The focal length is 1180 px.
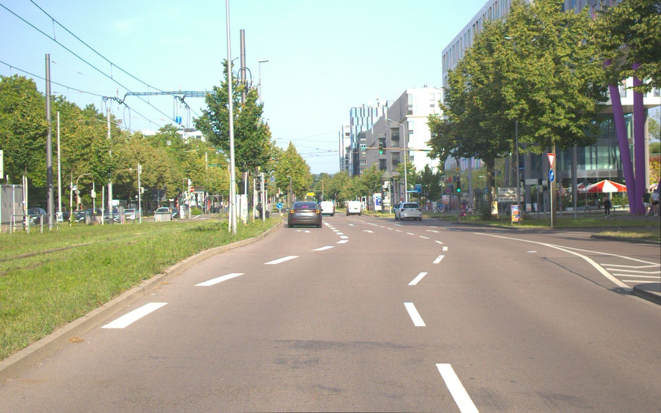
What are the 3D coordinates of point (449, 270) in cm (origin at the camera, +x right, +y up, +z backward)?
(232, -130, -2256)

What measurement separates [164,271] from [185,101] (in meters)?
42.0

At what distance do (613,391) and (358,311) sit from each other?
6.34 m

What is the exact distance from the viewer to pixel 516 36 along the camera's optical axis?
6064cm

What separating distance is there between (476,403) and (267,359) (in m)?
2.83

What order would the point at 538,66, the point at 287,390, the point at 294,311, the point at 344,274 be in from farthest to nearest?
1. the point at 538,66
2. the point at 344,274
3. the point at 294,311
4. the point at 287,390

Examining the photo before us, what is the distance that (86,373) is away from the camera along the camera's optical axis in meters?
9.87

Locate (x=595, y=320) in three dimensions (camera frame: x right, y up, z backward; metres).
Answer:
(3.17, -1.40, -14.00)

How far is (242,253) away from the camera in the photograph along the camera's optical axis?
1138 inches

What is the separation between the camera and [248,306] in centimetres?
1567

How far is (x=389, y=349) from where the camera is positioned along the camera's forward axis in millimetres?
11457

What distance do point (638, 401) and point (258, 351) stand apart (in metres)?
4.01

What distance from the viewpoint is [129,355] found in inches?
431

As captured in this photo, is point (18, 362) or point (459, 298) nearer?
point (18, 362)

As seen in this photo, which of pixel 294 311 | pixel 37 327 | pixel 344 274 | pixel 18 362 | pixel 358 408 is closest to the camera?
pixel 358 408

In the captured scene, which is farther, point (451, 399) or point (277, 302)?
point (277, 302)

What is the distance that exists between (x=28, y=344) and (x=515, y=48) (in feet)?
159

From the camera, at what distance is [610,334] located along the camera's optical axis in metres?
12.7

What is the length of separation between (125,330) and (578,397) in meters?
5.80

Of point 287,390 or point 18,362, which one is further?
point 18,362

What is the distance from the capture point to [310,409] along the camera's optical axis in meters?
8.19

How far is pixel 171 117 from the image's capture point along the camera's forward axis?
62.3m

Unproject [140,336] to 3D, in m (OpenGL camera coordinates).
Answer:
(-1.97, -1.40, -12.41)
